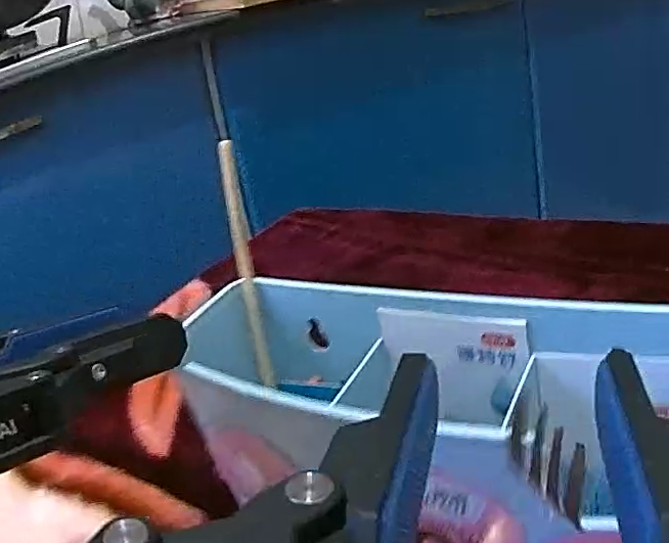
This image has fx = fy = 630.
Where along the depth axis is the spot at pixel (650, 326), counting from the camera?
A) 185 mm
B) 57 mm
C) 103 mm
A)
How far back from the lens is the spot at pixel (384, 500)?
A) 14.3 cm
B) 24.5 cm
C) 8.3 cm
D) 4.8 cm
C)
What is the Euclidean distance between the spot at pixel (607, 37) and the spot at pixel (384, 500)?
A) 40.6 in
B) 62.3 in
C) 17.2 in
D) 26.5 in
A)
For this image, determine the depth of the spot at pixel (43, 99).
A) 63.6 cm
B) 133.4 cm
A)
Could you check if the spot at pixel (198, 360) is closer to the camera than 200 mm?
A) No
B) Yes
A)
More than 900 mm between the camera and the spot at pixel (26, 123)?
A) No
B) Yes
A)
